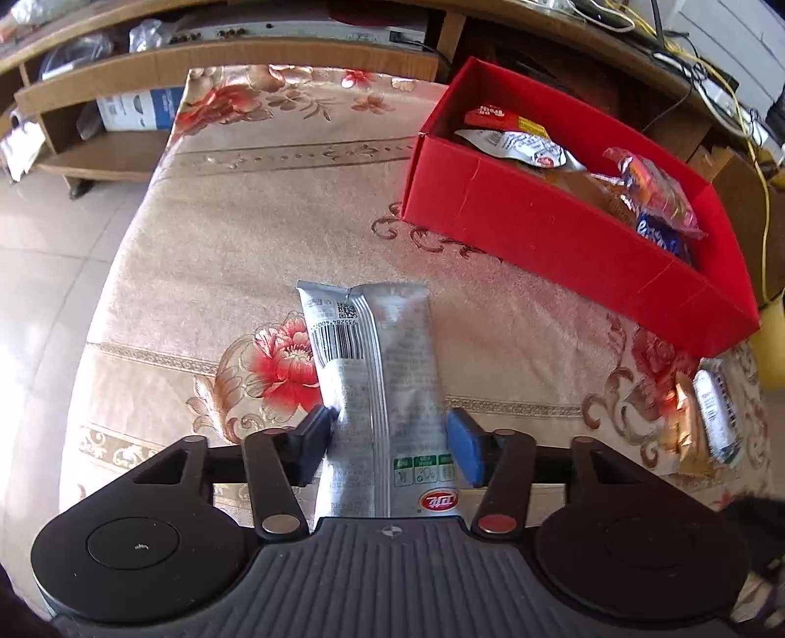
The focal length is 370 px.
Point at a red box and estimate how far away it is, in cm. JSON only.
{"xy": [461, 193], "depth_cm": 19.9}
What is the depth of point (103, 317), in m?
0.17
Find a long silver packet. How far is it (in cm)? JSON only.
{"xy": [704, 384], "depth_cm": 19.0}
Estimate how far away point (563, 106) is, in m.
0.27
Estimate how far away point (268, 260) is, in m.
0.20
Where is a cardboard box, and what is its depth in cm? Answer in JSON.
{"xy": [151, 109], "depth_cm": 41.5}
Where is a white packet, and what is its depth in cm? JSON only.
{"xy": [388, 462], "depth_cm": 13.7}
